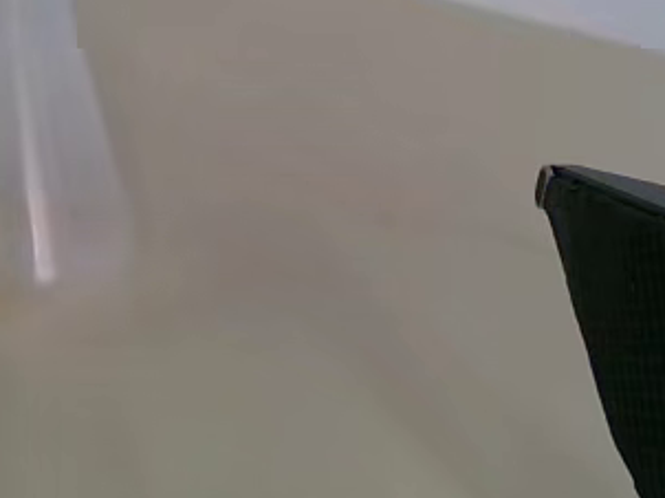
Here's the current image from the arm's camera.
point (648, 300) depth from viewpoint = 8.4cm.
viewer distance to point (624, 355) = 8.9cm.
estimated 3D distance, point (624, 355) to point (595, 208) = 1.5cm.
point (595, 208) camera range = 9.4cm.
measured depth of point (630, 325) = 8.7cm.
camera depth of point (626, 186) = 9.3cm.
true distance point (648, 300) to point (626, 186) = 1.5cm.
